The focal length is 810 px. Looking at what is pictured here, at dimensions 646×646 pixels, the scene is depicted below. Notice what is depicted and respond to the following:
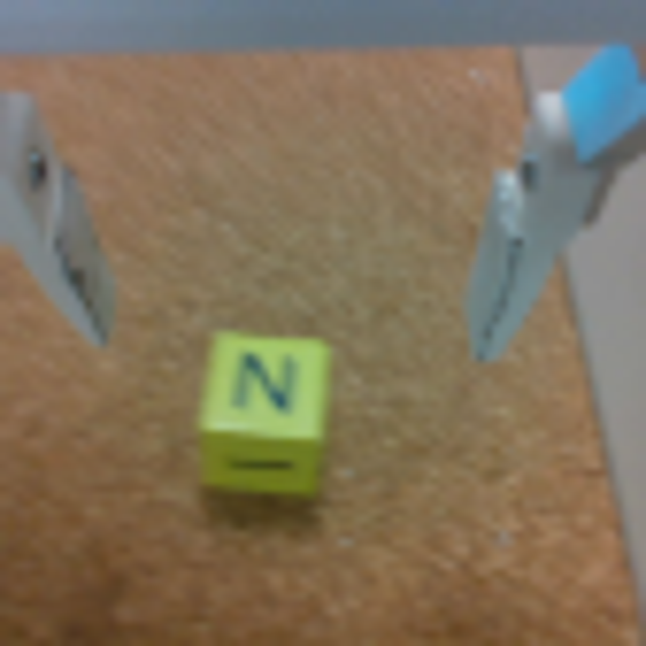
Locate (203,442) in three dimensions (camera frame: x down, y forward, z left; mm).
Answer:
(33, 222, 35)

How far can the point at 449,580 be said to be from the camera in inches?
8.90

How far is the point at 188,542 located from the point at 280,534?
2.6cm

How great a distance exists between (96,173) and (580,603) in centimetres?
22.9

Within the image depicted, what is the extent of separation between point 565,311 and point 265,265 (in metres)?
0.109

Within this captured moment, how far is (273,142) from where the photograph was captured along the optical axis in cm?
33.3

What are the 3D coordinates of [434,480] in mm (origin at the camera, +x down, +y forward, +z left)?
(47, 244, -31)

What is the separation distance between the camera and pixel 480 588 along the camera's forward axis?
0.225 meters

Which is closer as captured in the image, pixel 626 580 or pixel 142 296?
pixel 626 580

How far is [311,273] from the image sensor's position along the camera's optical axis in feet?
0.957

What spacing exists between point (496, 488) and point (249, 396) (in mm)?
81

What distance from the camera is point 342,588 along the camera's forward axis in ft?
0.732

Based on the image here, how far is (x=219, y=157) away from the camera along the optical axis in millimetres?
326

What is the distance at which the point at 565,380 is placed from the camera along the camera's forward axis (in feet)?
0.887

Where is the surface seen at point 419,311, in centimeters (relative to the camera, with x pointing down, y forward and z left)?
(-0.4, 28.4, -3.1)

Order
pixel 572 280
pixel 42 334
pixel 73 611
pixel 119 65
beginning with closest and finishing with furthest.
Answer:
pixel 73 611, pixel 42 334, pixel 572 280, pixel 119 65

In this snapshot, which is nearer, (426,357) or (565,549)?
(565,549)

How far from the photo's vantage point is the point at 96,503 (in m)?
0.233

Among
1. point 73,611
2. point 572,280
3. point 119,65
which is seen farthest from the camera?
point 119,65

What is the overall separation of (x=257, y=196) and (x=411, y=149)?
0.069m

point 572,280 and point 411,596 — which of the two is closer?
point 411,596

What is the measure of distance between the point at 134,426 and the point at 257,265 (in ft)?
0.249

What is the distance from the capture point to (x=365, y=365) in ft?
0.881
